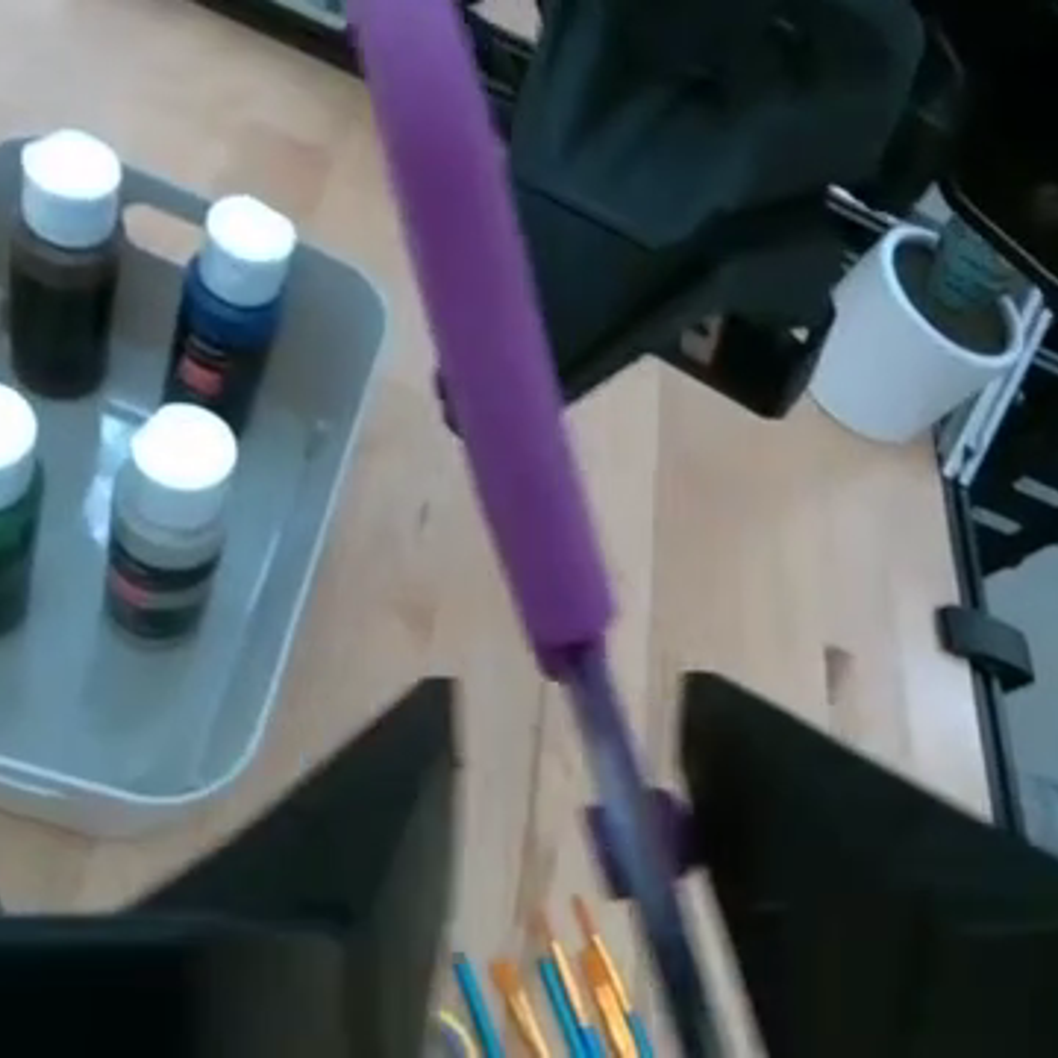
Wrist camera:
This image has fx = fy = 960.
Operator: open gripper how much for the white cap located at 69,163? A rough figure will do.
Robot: 0.03 m
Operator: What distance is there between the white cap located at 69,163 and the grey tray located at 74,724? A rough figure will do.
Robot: 0.17 m
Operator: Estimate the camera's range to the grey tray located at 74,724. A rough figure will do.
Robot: 0.30 m
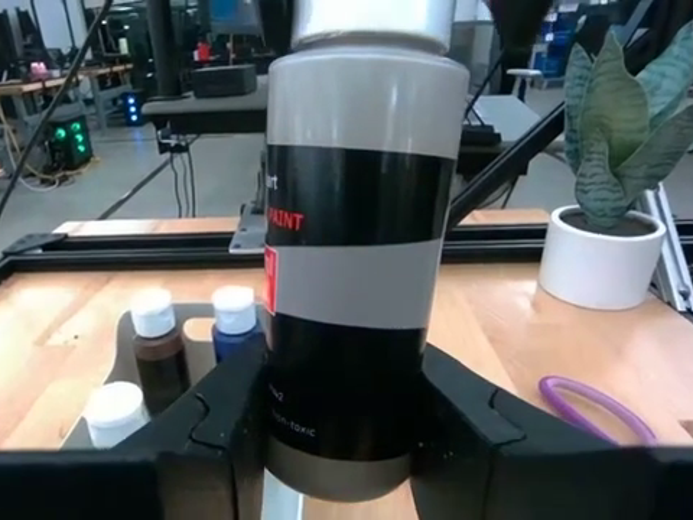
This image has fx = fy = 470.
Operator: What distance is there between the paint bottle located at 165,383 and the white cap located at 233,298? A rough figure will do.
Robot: 0.08 m
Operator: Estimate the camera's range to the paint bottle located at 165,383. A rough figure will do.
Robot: 0.31 m
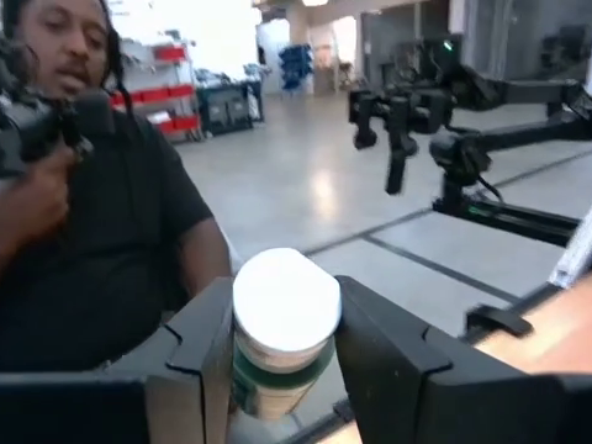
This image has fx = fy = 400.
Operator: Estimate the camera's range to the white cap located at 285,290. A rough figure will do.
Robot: 0.10 m
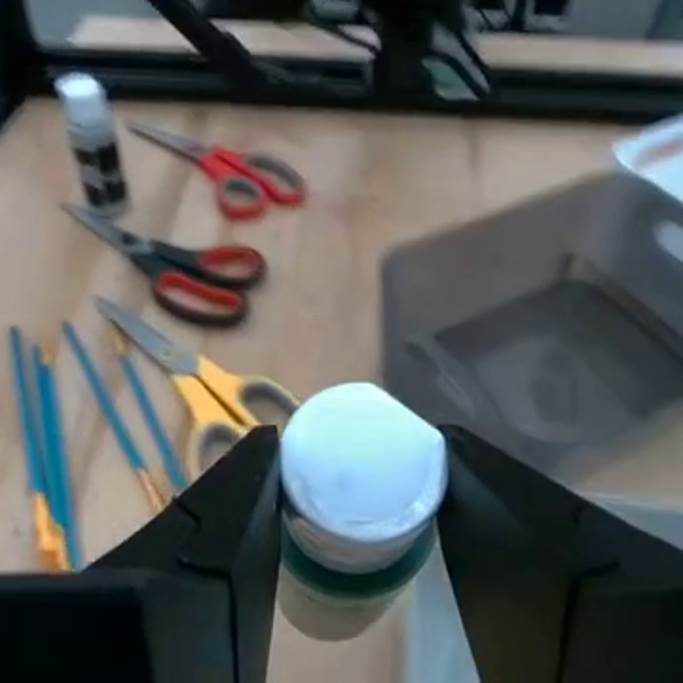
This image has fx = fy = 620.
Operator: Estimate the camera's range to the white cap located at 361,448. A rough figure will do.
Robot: 0.10 m
